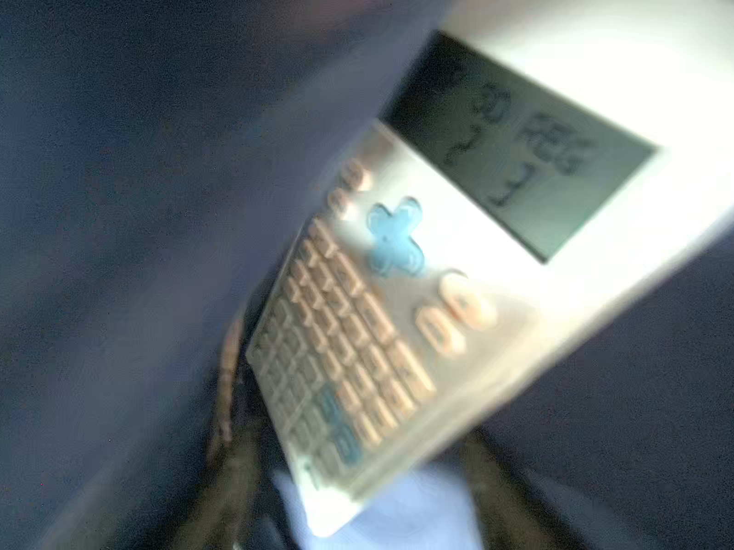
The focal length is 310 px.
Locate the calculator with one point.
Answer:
(414, 310)

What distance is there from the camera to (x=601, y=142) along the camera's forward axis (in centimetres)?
5.4

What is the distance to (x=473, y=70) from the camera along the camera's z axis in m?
0.068

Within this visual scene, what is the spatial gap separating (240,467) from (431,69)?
0.352 ft

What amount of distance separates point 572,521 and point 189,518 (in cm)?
13.4

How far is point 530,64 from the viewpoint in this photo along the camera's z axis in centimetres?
6.2

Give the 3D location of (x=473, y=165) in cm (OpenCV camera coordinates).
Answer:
(2.3, -2.3, 6.8)

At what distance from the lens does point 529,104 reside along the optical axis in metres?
0.062

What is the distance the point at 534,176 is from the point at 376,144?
0.039 metres

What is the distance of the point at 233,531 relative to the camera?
0.257 ft

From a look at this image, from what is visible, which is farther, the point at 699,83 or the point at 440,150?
the point at 440,150

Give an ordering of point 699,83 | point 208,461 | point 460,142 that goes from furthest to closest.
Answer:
point 208,461
point 460,142
point 699,83

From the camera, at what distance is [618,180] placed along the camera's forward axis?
0.053 metres

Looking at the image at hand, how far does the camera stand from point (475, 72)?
68mm

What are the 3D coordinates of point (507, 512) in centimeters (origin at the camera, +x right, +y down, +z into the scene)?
(3.1, 4.9, 7.0)

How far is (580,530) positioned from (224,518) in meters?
0.128

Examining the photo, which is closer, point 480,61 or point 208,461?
point 480,61

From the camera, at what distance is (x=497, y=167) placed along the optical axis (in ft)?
0.216
